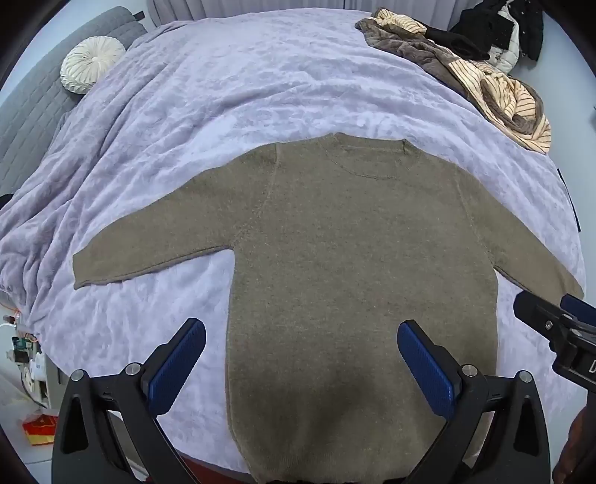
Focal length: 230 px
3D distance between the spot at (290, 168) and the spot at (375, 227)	16 cm
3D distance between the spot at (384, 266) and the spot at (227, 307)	22 cm
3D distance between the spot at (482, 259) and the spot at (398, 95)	38 cm
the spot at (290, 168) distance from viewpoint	36 cm
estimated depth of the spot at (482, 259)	28 cm
